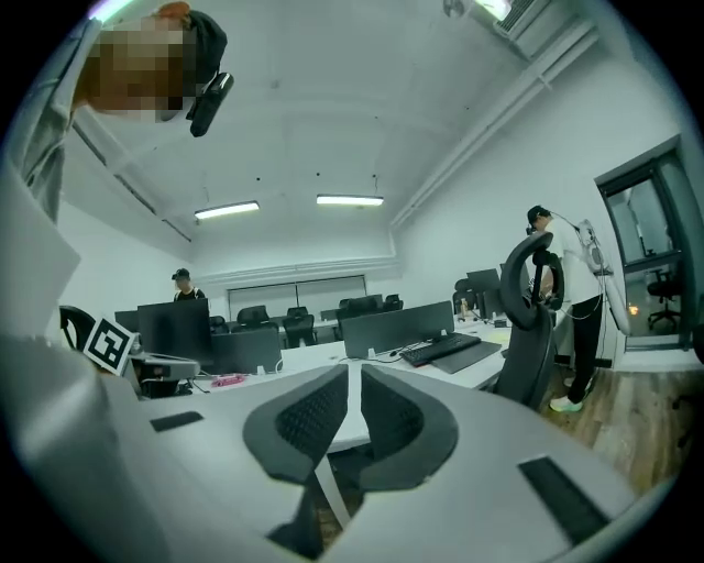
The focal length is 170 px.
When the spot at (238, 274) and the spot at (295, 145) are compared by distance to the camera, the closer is the spot at (295, 145).
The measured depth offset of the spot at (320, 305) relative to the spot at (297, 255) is 0.54 meters.
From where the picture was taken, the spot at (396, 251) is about 4.07 meters away.
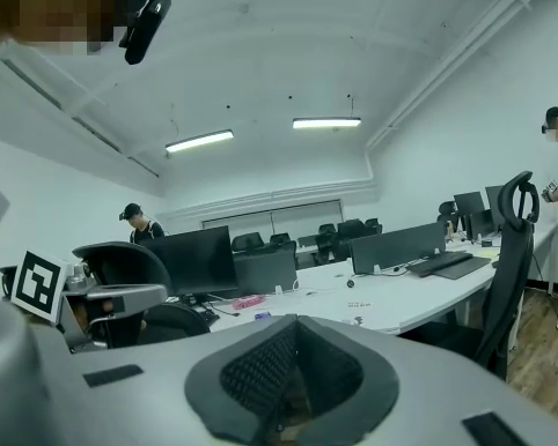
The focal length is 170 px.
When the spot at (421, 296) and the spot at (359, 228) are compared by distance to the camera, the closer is the spot at (421, 296).
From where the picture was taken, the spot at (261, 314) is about 0.73 meters away.
